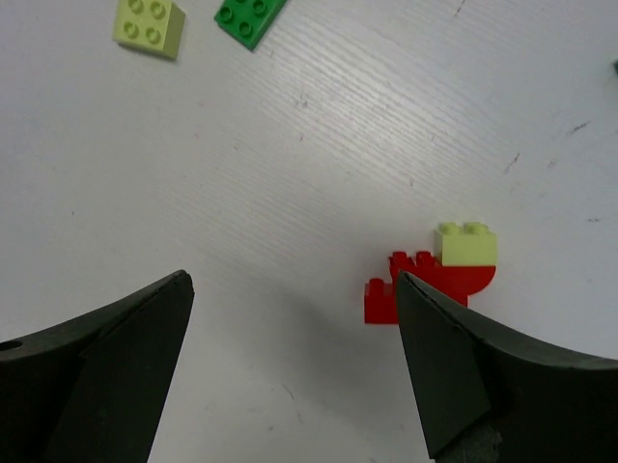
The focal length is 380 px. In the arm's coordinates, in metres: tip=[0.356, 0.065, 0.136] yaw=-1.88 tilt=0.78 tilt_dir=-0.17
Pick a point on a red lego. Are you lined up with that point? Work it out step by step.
Red lego: pixel (458, 282)
Spot straight below the gripper: (324, 239)
Error right in the picture: about 0.085 m
Error up in the picture: about -0.021 m
Picture right, in the arm's axes = (cos(yaw), sin(yaw)) = (cos(-1.88), sin(-1.88)) = (-0.304, -0.953)
Picture up, in the arm's axes = (-sin(yaw), cos(yaw)) = (0.953, -0.304)
Move = error right * picture right + error up * picture up = 0.085 * (-0.304, -0.953) + (-0.021) * (0.953, -0.304) = (-0.046, -0.075) m
Target = tip + move = (0.356, 0.065) + (-0.046, -0.075) = (0.310, -0.010) m
Distance to move = sqrt((-0.046)^2 + (-0.075)^2) = 0.088 m
Lined up (within 0.02 m)? 0.088 >= 0.02, so no
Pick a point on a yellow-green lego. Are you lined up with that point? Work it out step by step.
Yellow-green lego: pixel (149, 24)
Spot straight below the gripper: (324, 239)
Error right in the picture: about -0.117 m
Error up in the picture: about 0.144 m
Picture right, in the arm's axes = (cos(yaw), sin(yaw)) = (cos(-1.88), sin(-1.88)) = (-0.304, -0.953)
Picture up, in the arm's axes = (-sin(yaw), cos(yaw)) = (0.953, -0.304)
Move = error right * picture right + error up * picture up = -0.117 * (-0.304, -0.953) + 0.144 * (0.953, -0.304) = (0.173, 0.068) m
Target = tip + move = (0.356, 0.065) + (0.173, 0.068) = (0.529, 0.133) m
Distance to move = sqrt(0.173^2 + 0.068^2) = 0.186 m
Lined up (within 0.02 m)? 0.186 >= 0.02, so no
